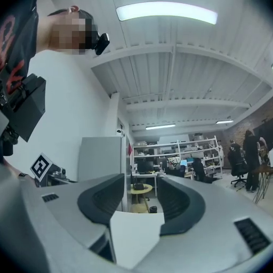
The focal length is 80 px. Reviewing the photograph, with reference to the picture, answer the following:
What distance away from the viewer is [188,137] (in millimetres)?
3819

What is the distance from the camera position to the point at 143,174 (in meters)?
2.933

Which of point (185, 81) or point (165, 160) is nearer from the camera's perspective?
point (185, 81)

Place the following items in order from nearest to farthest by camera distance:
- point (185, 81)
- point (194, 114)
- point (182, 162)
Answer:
point (185, 81), point (182, 162), point (194, 114)

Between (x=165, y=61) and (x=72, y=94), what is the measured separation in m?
1.727

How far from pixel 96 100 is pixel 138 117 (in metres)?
2.108

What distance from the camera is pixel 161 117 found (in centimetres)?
329.0

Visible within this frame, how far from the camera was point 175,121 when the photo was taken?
142.93 inches

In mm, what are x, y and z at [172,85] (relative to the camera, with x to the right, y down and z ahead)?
(917, -1295, 1747)

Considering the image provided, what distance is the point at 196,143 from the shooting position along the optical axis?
10.343 ft

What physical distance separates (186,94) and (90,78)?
8.083 feet

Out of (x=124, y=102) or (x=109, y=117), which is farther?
(x=124, y=102)

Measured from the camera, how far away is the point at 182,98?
84.14 inches

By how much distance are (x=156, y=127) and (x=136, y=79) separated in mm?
1985

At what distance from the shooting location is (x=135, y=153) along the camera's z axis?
363.1 cm

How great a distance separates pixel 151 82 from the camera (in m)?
1.693

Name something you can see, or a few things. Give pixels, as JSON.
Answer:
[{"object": "tabletop", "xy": [135, 235]}]

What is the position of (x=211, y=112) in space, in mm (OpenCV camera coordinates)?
(3286, -1047, 2619)
